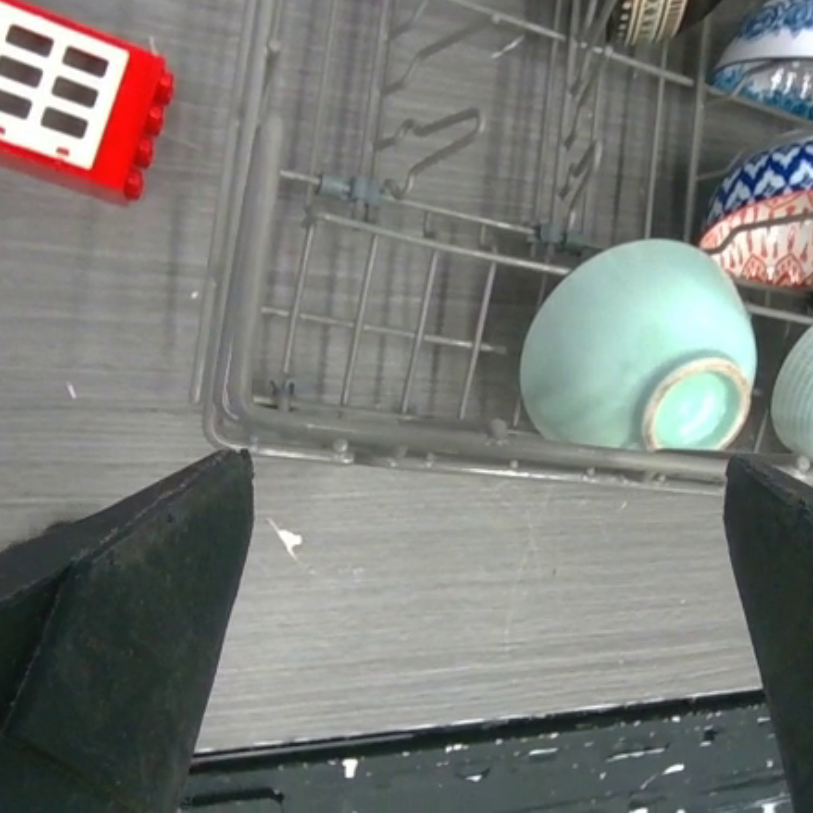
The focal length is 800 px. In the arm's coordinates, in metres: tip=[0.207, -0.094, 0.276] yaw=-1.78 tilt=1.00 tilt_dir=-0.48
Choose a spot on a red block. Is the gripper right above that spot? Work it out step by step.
Red block: at (6, 82)
Spot straight below the gripper: (279, 445)
Error right in the picture: about -0.119 m
Error up in the picture: about 0.150 m
Picture right, in the arm's axes = (cos(yaw), sin(yaw)) = (cos(-1.78), sin(-1.78)) = (-0.208, -0.978)
Picture up, in the arm's axes = (-sin(yaw), cos(yaw)) = (0.978, -0.208)
Move = error right * picture right + error up * picture up = -0.119 * (-0.208, -0.978) + 0.150 * (0.978, -0.208) = (0.171, 0.085) m
Goal = tip + move = (0.207, -0.094) + (0.171, 0.085) = (0.378, -0.009) m
Length of the move = sqrt(0.171^2 + 0.085^2) = 0.191 m
Lined up (within 0.02 m)? 0.191 >= 0.02, so no
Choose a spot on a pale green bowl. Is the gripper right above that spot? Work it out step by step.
Pale green bowl: at (639, 350)
Spot straight below the gripper: (279, 445)
Error right in the picture: about 0.133 m
Error up in the picture: about 0.043 m
Picture right, in the arm's axes = (cos(yaw), sin(yaw)) = (cos(-1.78), sin(-1.78)) = (-0.208, -0.978)
Picture up, in the arm's axes = (-sin(yaw), cos(yaw)) = (0.978, -0.208)
Move = error right * picture right + error up * picture up = 0.133 * (-0.208, -0.978) + 0.043 * (0.978, -0.208) = (0.014, -0.139) m
Goal = tip + move = (0.207, -0.094) + (0.014, -0.139) = (0.221, -0.233) m
Length of the move = sqrt(0.014^2 + (-0.139)^2) = 0.140 m
Lined up (within 0.02 m)? 0.140 >= 0.02, so no
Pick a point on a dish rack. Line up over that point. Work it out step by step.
Dish rack: at (463, 145)
Spot straight below the gripper: (279, 445)
Error right in the picture: about 0.091 m
Error up in the picture: about 0.162 m
Picture right, in the arm's axes = (cos(yaw), sin(yaw)) = (cos(-1.78), sin(-1.78)) = (-0.208, -0.978)
Picture up, in the arm's axes = (-sin(yaw), cos(yaw)) = (0.978, -0.208)
Move = error right * picture right + error up * picture up = 0.091 * (-0.208, -0.978) + 0.162 * (0.978, -0.208) = (0.140, -0.123) m
Goal = tip + move = (0.207, -0.094) + (0.140, -0.123) = (0.347, -0.217) m
Length of the move = sqrt(0.140^2 + (-0.123)^2) = 0.186 m
Already lined up (within 0.02 m)? 0.186 >= 0.02, so no
